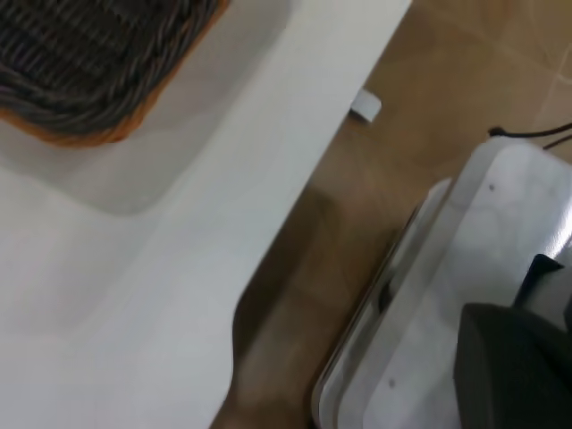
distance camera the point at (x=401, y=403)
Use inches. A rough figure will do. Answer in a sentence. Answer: That's 25 inches.
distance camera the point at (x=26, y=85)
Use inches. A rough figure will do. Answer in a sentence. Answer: That's 10 inches.
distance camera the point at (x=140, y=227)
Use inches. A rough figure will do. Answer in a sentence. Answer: That's 15 inches.
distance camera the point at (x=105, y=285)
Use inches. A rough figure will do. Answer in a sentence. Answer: That's 15 inches.
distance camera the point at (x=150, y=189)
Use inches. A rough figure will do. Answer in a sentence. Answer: That's 16 inches.
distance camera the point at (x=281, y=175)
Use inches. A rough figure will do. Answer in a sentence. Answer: That's 16 inches.
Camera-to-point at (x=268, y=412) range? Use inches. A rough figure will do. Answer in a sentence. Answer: Its depth is about 46 inches.
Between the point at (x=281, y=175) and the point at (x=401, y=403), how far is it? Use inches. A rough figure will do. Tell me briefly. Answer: About 14 inches, straight-line.
